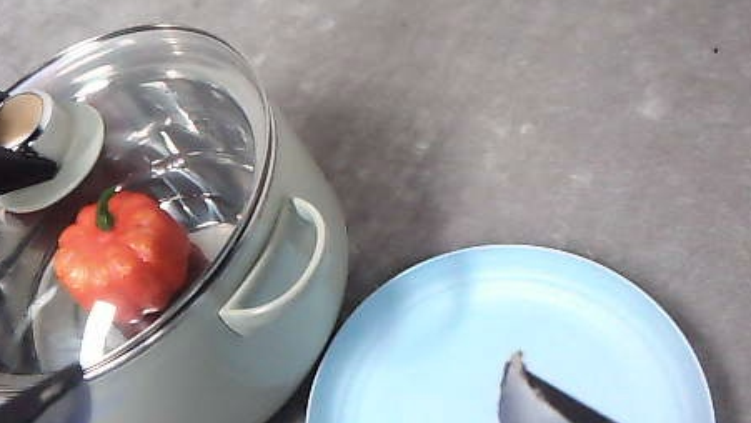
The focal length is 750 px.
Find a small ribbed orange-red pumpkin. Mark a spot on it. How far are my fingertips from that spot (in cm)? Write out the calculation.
Where the fingertips would meet: pixel (295, 382), depth ≈ 13.4 cm
Small ribbed orange-red pumpkin: pixel (120, 255), depth ≈ 42.8 cm
Forward = object depth - fingertip depth = 42.8 - 13.4 = 29.4 cm
Right of the fingertips ≈ -10.0 cm
Down from the fingertips ≈ -1.6 cm
Straight-line distance = sqrt(forward^2 + right^2 + down^2) = sqrt(29.4^2 + (-10.0)^2 + (-1.6)^2) = 31.1 cm
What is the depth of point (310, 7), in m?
0.654
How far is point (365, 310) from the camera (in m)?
0.439
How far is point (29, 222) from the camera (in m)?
0.498
